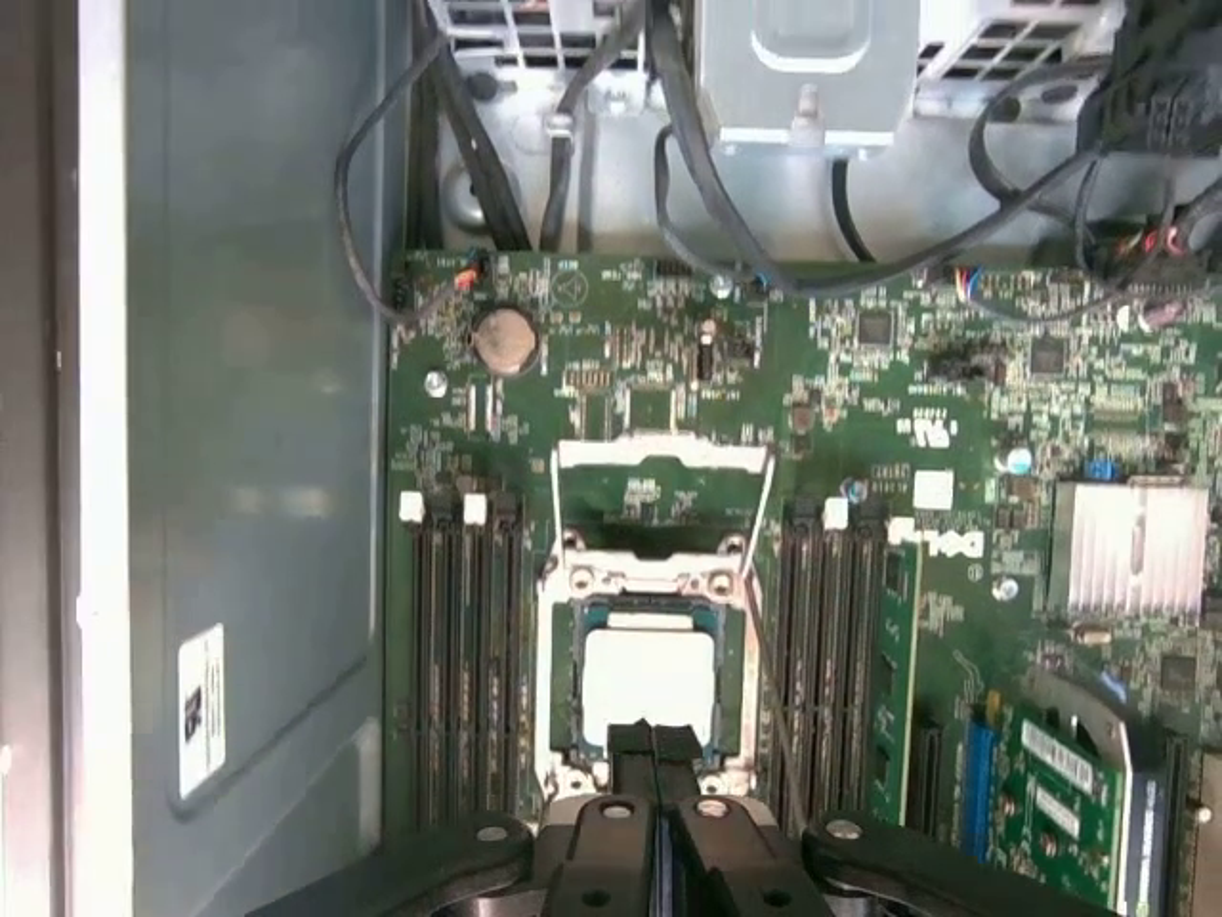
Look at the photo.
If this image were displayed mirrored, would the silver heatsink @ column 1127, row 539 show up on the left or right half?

left

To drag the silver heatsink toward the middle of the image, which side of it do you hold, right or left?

left

